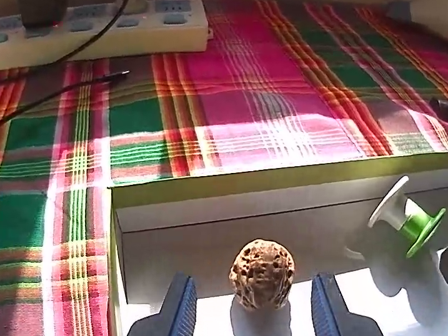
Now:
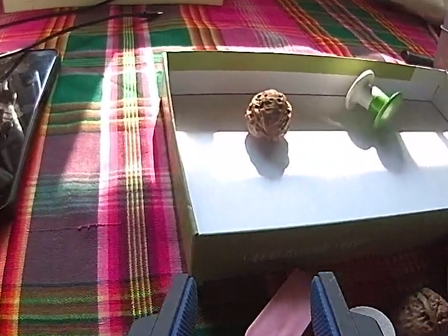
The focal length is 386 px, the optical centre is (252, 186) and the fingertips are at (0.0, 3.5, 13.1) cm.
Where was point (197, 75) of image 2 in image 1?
[161, 209]
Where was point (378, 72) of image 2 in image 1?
[412, 170]
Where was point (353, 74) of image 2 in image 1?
[379, 177]
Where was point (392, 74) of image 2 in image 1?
[429, 165]
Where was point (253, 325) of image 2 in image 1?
out of view
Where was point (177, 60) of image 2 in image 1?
[132, 193]
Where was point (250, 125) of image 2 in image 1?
[237, 294]
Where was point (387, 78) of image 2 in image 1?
[422, 171]
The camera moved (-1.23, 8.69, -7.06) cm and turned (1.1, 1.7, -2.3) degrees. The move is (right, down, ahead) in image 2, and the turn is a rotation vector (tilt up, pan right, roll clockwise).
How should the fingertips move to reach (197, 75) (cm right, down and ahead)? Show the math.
In image 1: (161, 209)
Lens distortion: small
Corrected for the turn = (161, 209) rotated by (-1.1, -1.7, 2.3) degrees = (148, 213)
Shift in y = 213 - 75 = 138 px
Pixels from centre = 213 - 186 = 27 px
Depth = (focal length · move down - pixels from centre · move ahead) / shift = (386 · 8.69 - 27 · (-7.06)) / 138 = (3354.34 - (-190.62)) / 138 = 3544.96 / 138 = 25.7 cm
Right of the camera ≈ -3.8 cm
Down from the camera ≈ -7.6 cm
From the fingertips = (right, down, depth) - fingertips = (-3.8, -7.6, 25.7) - (0.0, 3.5, 13.1) = (-3.8, -11.1, 12.6) cm
Is that point where the fingertips would close? no
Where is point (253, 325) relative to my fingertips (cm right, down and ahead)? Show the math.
In image 1: out of view, so can't triangulate
Depth by eye ≈ 13.4 cm
Right of the camera ≈ 0.0 cm
Down from the camera ≈ 5.1 cm
From the fingertips = (right, down, depth) - fingertips = (0.0, 5.1, 13.4) - (0.0, 3.5, 13.1) = (0.0, 1.6, 0.3) cm
Is that point where the fingertips would close? maybe
